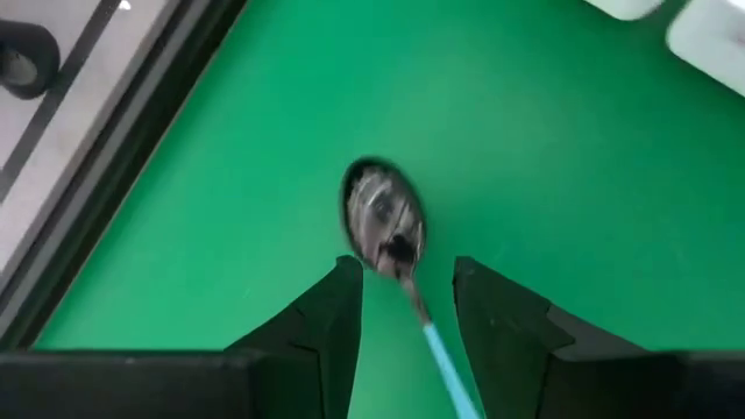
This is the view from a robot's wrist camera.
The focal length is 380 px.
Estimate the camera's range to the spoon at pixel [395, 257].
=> 15.7 cm.
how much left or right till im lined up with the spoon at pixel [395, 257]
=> 0.2 cm to the left.
